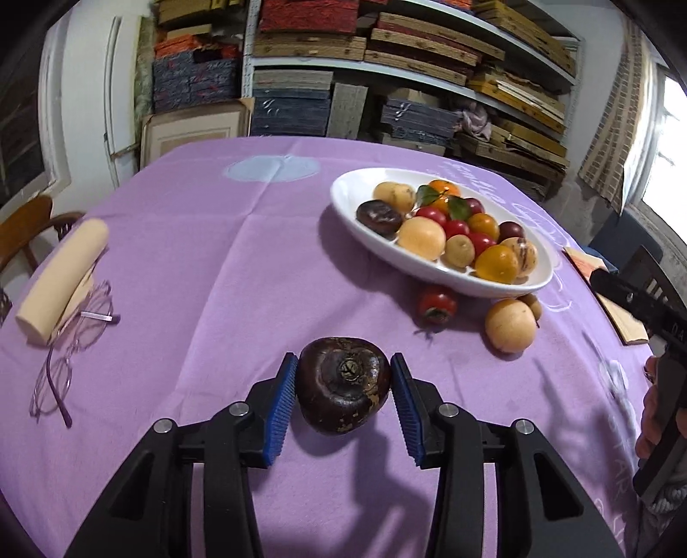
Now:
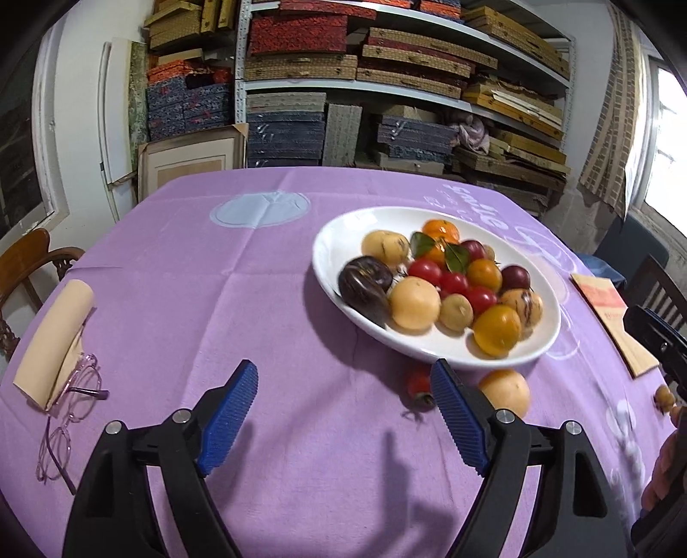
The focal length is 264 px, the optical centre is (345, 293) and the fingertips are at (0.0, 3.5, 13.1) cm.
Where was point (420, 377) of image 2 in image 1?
[431, 296]
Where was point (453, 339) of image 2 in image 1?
[457, 272]
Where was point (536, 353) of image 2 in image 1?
[532, 286]
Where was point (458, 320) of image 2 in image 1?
[461, 256]
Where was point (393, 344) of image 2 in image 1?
[407, 263]
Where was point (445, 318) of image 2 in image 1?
[449, 254]
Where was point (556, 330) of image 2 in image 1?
[549, 275]
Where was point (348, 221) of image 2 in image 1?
[361, 174]
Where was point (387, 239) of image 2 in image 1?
[397, 188]
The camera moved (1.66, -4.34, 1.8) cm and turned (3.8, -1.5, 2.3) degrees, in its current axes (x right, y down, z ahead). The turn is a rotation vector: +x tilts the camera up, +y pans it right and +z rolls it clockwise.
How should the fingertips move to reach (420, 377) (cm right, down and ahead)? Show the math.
Same point in image 1: (431, 296)
Lens distortion: too large to triangulate
Depth by eye ~ 15.8 cm
Right of the camera ~ 4.8 cm
Down from the camera ~ 5.4 cm
Offset = (right, down, depth) - fingertips = (4.8, 5.4, 15.8) - (0.0, 3.5, 13.1) = (4.8, 1.9, 2.7) cm
Between the fingers? no
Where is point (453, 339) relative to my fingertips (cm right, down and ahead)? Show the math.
Same point in image 1: (457, 272)
Lens distortion: too large to triangulate
Depth by eye ~ 19.6 cm
Right of the camera ~ 8.6 cm
Down from the camera ~ 3.7 cm
Offset = (right, down, depth) - fingertips = (8.6, 3.7, 19.6) - (0.0, 3.5, 13.1) = (8.6, 0.2, 6.5) cm
Between the fingers? no
